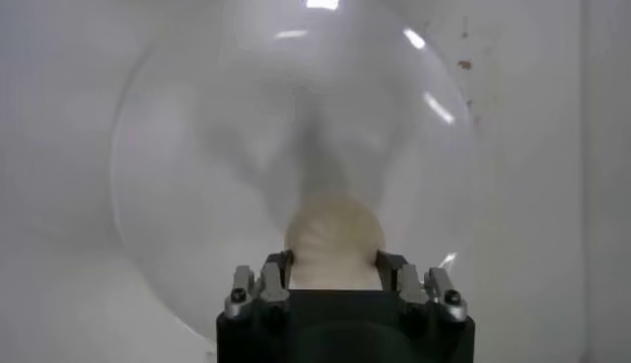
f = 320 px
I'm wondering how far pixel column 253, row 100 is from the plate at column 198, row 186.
Around 8.6 cm.
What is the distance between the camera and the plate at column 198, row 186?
Around 26.5 cm.
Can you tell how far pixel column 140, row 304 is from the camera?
Around 26.6 cm.
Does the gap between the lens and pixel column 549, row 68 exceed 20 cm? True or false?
True.
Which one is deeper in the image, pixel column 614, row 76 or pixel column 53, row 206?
Pixel column 614, row 76.
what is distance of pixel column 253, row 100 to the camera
Around 27.2 cm.
